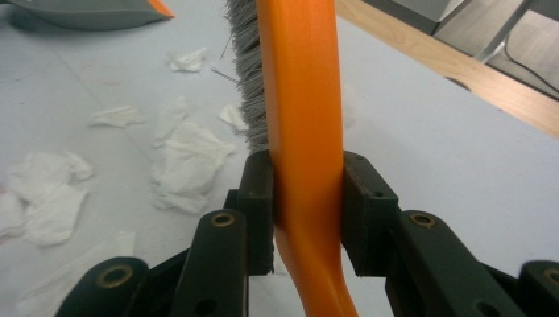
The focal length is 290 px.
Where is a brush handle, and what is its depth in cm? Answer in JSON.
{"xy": [303, 132], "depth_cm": 8.6}
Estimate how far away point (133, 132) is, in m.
0.250
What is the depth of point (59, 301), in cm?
17.4
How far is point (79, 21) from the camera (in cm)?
30.4
